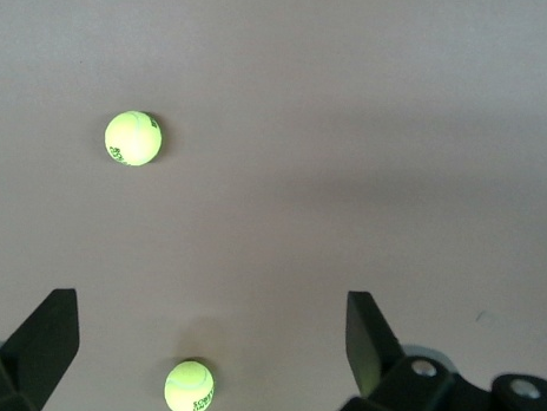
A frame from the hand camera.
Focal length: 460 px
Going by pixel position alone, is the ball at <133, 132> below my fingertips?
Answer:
no
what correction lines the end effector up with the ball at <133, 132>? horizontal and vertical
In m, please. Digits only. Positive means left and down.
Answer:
0.118, -0.042
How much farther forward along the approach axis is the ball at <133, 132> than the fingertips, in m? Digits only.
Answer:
0.389
